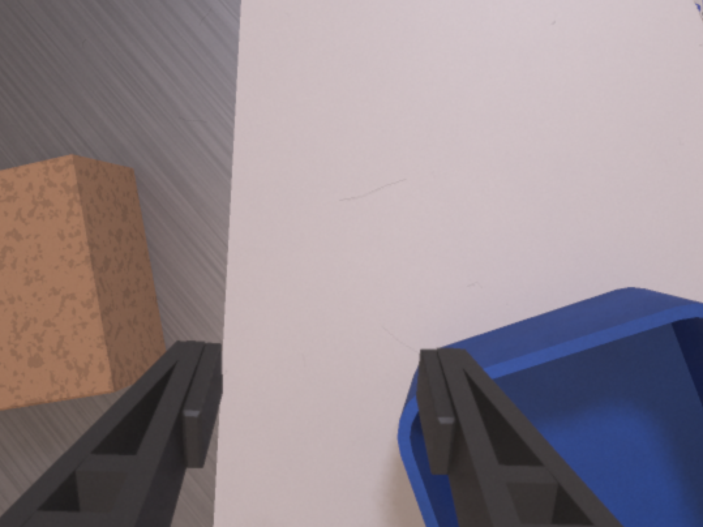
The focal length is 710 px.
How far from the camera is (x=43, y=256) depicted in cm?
21.2

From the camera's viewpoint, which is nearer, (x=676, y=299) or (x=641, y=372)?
(x=676, y=299)

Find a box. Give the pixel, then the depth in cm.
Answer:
[29,288], 21.3 cm

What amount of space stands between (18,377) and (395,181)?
0.135 metres

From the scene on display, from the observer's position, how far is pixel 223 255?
9.78 inches

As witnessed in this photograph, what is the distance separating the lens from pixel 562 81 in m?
0.229

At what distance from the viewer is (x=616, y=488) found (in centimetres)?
22.7

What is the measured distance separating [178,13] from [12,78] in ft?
0.225

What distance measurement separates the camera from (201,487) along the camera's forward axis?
9.92 inches

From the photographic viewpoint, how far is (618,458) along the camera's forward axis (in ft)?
0.745

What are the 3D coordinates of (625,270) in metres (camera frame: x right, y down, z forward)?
(0.087, 0.002, 0.228)

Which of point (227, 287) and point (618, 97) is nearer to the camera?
point (618, 97)

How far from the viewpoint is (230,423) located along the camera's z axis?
0.248 metres

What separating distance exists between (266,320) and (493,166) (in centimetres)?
9.3

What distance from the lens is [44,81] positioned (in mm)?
256

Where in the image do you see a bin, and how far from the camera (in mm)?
(620,418), 226 mm

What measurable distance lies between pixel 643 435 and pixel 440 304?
0.075 meters

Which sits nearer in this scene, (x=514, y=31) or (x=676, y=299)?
(x=676, y=299)

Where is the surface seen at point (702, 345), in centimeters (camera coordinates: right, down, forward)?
(9.7, 2.2, 19.9)
